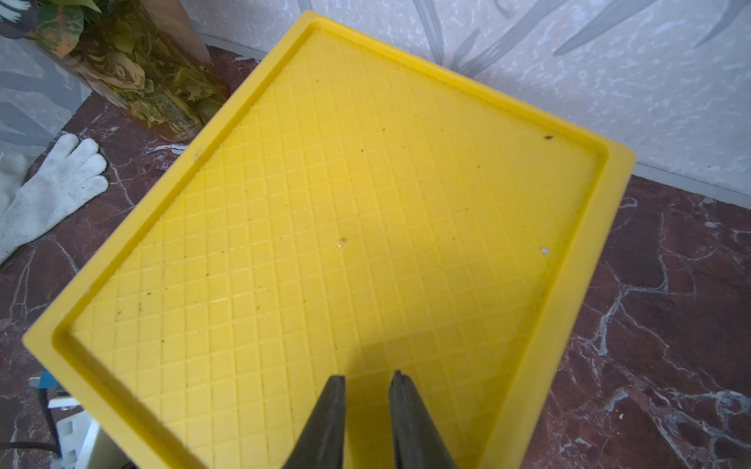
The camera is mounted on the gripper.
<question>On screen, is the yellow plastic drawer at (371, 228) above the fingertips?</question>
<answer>Yes.</answer>
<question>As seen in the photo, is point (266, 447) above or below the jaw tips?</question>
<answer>Below.</answer>
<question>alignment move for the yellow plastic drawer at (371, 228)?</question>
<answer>0.001m right, then 0.037m up.</answer>
